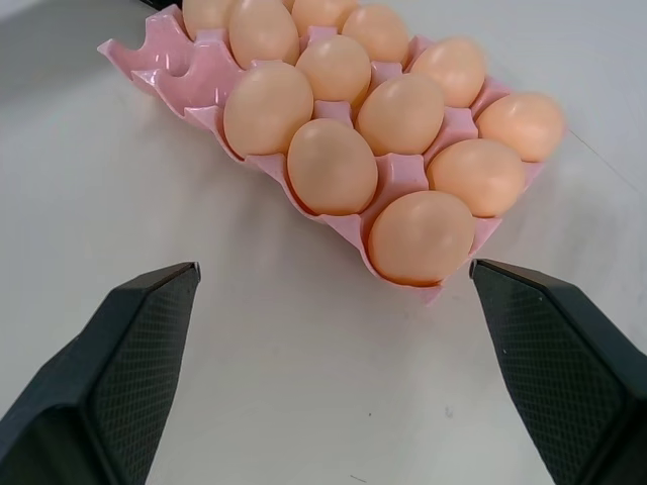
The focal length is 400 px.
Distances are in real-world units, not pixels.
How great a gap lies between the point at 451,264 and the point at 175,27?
0.195m

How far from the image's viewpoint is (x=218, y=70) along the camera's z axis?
0.209 metres

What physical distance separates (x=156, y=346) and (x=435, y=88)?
16.3 centimetres

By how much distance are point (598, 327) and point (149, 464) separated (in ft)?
0.264

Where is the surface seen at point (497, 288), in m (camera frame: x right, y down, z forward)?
(0.041, 0.011, 0.090)

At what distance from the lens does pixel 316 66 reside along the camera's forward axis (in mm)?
185

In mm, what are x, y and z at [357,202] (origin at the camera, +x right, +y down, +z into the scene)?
(16, -16, 163)

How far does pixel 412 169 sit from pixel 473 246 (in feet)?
0.135

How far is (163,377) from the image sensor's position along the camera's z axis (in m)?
0.076

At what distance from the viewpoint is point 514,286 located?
0.270 feet

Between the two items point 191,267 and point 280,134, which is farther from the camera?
point 280,134

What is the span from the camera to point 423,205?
15.2 cm

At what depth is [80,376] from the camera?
2.20 inches

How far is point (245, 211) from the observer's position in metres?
0.193

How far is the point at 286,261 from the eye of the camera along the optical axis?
18.3 cm

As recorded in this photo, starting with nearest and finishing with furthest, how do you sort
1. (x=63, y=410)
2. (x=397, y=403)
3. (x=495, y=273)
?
(x=63, y=410) < (x=495, y=273) < (x=397, y=403)

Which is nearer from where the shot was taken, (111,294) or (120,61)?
(111,294)

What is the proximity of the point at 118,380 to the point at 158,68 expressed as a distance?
203 mm

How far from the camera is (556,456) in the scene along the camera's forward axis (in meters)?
0.067

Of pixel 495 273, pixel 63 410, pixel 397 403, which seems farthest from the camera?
pixel 397 403

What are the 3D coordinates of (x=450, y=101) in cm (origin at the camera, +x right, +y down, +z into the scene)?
(6.6, -7.0, 19.7)

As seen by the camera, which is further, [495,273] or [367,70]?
[367,70]

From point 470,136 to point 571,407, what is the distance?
0.147 m
